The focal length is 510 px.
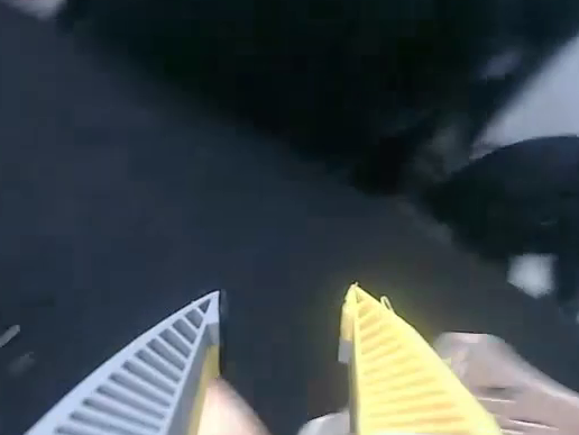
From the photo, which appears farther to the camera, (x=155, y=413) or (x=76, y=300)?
(x=76, y=300)

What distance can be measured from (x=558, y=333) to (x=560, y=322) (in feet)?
0.045

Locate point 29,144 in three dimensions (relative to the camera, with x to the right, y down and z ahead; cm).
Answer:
(-19.6, -5.5, 38.2)

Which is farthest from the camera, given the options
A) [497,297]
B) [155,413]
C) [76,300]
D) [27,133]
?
[497,297]

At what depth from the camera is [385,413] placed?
0.284ft

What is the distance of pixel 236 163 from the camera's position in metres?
0.440

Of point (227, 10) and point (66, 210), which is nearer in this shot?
point (66, 210)

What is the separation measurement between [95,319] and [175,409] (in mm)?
262

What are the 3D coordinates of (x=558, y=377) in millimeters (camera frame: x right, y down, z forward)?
(219, 130, 424)

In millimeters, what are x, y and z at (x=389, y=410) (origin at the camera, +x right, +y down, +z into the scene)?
(17, 33, 87)

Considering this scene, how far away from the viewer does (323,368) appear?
1.179 feet

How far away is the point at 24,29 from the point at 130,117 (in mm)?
126

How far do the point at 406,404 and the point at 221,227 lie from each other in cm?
31.8

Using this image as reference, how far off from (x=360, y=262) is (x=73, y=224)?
0.734ft

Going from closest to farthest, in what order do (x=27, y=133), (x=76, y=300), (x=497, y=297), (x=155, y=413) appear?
(x=155, y=413)
(x=76, y=300)
(x=27, y=133)
(x=497, y=297)

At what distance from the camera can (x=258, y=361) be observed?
1.136 feet

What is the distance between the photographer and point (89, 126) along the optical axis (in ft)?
1.347

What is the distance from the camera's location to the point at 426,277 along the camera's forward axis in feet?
1.437

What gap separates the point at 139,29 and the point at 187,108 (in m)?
0.095

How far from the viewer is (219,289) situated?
1.204 feet

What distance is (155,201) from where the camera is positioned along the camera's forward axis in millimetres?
391

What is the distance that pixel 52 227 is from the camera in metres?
0.351

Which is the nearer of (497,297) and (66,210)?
(66,210)
